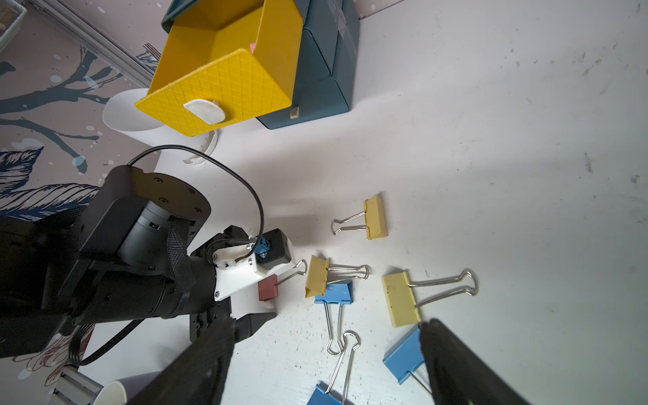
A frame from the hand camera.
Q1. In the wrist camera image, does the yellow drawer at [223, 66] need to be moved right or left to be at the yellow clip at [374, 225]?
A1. right

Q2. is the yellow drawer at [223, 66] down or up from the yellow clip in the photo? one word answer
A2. up

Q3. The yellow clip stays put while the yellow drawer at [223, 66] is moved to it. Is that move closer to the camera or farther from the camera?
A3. farther

